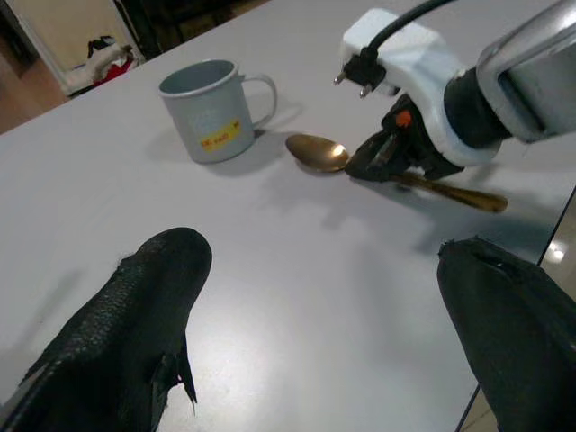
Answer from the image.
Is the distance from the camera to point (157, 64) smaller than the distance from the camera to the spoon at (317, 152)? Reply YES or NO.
NO
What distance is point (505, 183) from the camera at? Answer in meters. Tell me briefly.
In camera coordinates, point (505, 183) has a depth of 0.271 meters.
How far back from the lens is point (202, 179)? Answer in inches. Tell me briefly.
In this image, the depth of point (202, 179) is roughly 14.2 inches.
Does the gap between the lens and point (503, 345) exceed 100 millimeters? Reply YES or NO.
NO
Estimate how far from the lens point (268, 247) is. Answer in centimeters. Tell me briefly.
Point (268, 247) is at a depth of 27.9 centimeters.
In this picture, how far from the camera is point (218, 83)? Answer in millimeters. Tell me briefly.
Measured from the camera, point (218, 83) is 326 millimeters away.
